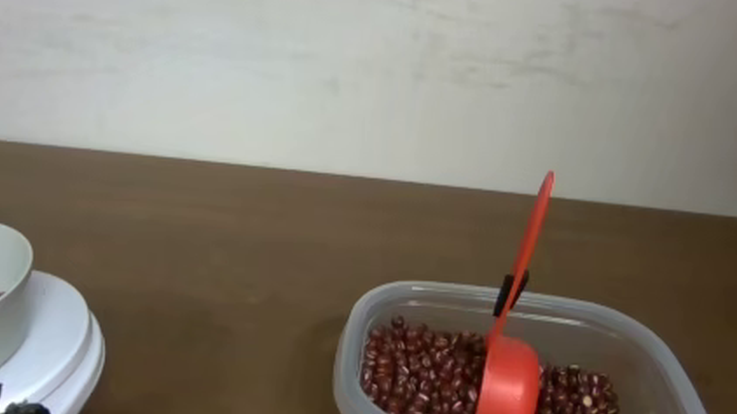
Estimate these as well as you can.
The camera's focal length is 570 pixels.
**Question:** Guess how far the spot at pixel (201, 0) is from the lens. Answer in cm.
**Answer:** Close to 57.4 centimetres.

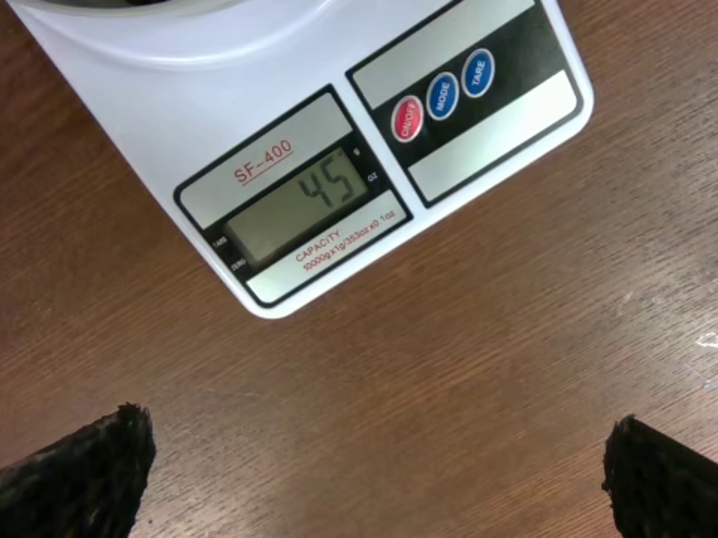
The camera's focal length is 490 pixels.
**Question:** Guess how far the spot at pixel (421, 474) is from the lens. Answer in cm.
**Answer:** Close to 22.7 centimetres.

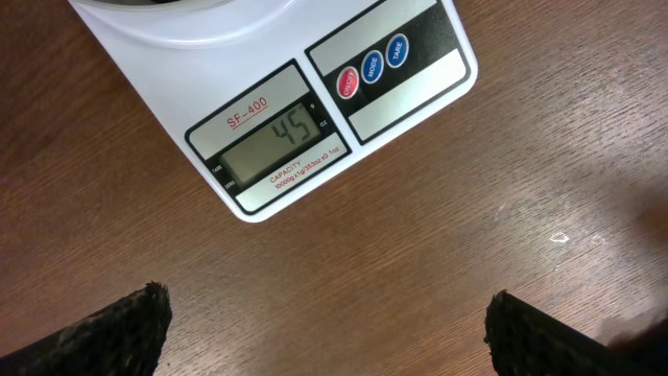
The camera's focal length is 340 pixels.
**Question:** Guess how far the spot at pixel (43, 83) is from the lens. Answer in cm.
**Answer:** Close to 18.2 centimetres.

